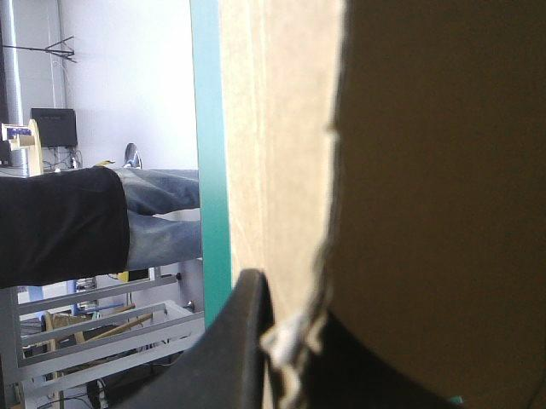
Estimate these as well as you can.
**What distance is the point at [341, 348] from the camera at (meters)? Reply in plain English.**
The depth of the point at [341, 348] is 0.07 metres.

**Tell me how far into the scene the point at [72, 150] sits, measured from the camera. (in meters) Reply in plain English.**
In camera coordinates, the point at [72, 150] has a depth of 4.47 metres.

**When you look at this picture and think about how far things are from the camera, which would you say is nearer, the point at [50, 141] or the point at [271, 281]? Reply in plain English.**
Comparing how far the point at [50, 141] and the point at [271, 281] are from the camera, the nearer is the point at [271, 281].

**Tell me if the point at [55, 66] is beyond 7 metres from the camera. True or false?**
False.

**Depth estimate for the point at [21, 52], please. (in meters) Reply in plain English.**
Looking through the camera, the point at [21, 52] is about 4.33 metres away.

**depth from camera for the point at [163, 331]
(in meters) Reply in plain English.**
The point at [163, 331] appears at a camera distance of 1.72 metres.

**How long would a straight line from the point at [21, 52] to the point at [50, 141] be (meters)? Reply in plain English.**
The actual distance between the point at [21, 52] and the point at [50, 141] is close to 0.95 metres.

**Q: distance between the point at [341, 348] and the point at [163, 331] (meters)? Reply in plain English.**
A string stretched from the point at [341, 348] to the point at [163, 331] would measure 1.80 metres.

